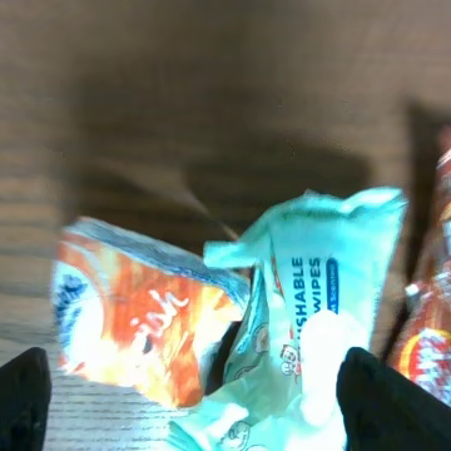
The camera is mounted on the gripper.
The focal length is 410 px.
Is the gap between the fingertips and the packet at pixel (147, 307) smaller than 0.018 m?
No.
